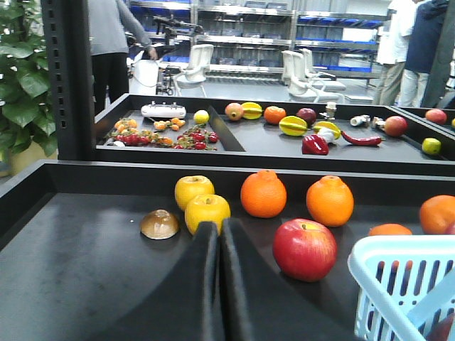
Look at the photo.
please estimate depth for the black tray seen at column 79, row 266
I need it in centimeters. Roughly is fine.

53 cm

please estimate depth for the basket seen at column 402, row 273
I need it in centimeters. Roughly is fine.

39 cm

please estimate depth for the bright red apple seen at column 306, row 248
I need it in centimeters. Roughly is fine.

50 cm

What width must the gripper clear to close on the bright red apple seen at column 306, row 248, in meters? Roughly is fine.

0.09 m

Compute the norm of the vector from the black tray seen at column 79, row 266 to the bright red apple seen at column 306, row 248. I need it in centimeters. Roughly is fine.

34 cm

